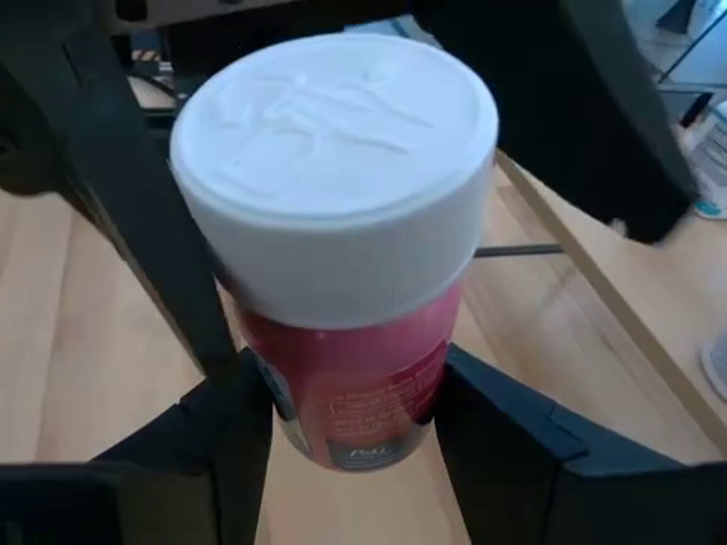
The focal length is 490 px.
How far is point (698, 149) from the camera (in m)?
0.323
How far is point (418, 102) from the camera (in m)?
0.053
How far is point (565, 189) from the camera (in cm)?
9.3
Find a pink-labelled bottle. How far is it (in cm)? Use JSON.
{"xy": [336, 258], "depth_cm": 4.9}
